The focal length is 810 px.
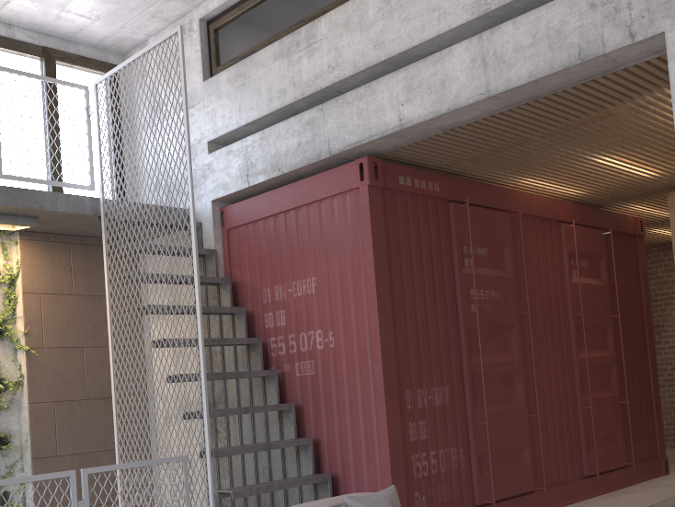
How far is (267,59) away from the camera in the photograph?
717cm

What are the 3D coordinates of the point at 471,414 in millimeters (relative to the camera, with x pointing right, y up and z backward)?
(1143, -1372, -6760)

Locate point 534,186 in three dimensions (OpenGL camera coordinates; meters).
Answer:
(1.95, 0.66, -8.05)

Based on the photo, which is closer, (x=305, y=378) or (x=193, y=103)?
(x=305, y=378)

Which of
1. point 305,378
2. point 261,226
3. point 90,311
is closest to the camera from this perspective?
point 305,378

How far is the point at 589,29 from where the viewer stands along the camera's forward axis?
16.3ft

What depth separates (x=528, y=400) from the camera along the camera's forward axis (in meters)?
7.49

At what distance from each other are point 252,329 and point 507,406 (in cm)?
241

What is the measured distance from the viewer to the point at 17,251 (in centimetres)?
751

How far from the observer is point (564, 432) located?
25.7 ft

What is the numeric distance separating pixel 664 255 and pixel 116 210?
875 centimetres

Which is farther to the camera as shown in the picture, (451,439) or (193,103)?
(193,103)

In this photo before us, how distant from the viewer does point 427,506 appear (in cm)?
623

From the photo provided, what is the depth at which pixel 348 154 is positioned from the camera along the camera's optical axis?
6.50 meters

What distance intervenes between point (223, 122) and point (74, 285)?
2.11 metres

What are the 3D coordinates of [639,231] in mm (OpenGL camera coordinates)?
(3616, 259, -9654)

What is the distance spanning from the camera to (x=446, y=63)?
575cm

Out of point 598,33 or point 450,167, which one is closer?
point 598,33

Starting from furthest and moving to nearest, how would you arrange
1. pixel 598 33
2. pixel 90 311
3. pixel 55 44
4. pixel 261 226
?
pixel 55 44
pixel 90 311
pixel 261 226
pixel 598 33

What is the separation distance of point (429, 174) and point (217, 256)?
6.94 feet

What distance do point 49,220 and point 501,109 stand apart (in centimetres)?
404

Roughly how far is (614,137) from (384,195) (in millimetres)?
1928

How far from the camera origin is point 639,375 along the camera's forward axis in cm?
920
